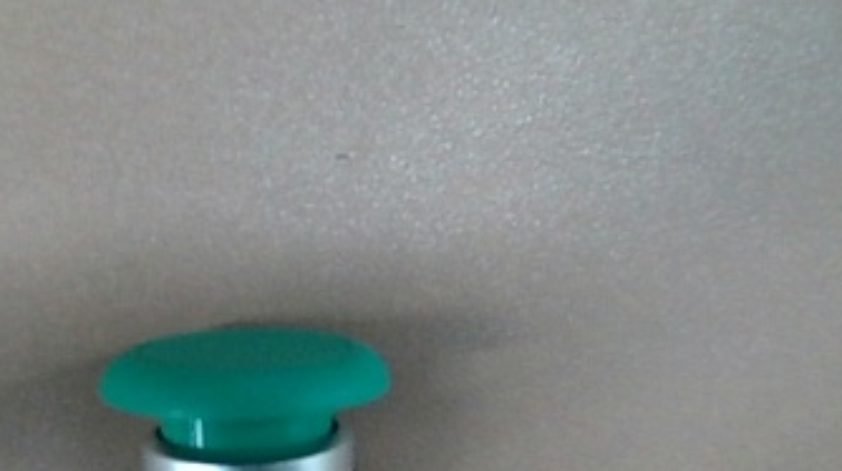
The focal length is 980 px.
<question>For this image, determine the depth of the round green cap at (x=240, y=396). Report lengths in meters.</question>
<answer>0.13 meters</answer>
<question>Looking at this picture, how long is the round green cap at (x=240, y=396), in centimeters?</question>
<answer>4 centimeters</answer>
